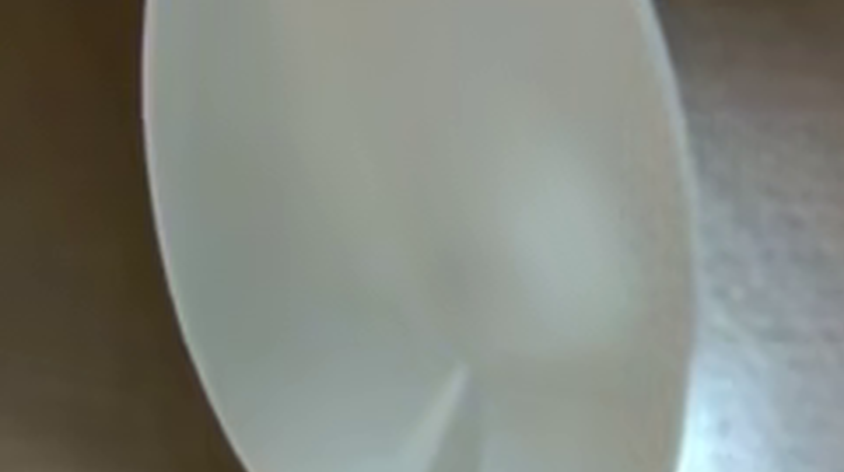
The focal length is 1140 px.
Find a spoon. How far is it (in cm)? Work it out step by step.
Pixel: (422, 173)
Opposite edges: (184, 329), (692, 244)
Apparent size = √((692 − 184)² + (329 − 244)²) = 515 px
Real size ≈ 3.7 cm
Distance from the camera = focal length × real size / apparent size = 1140 × 3.7 / 515 = 8.2 cm
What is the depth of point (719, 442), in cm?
9.2
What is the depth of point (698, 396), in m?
0.09
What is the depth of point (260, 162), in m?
0.08
